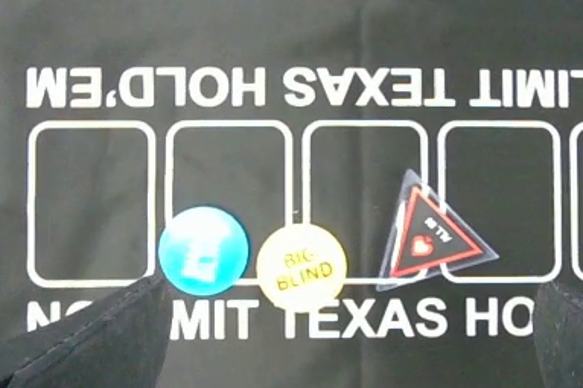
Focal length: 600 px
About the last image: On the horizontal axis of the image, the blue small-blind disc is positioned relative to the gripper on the left.
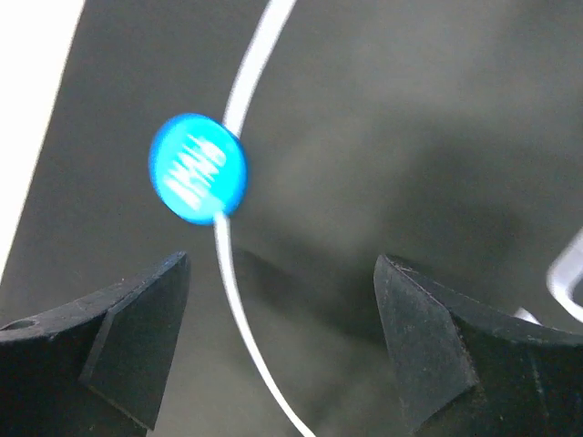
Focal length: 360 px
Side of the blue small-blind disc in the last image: left.
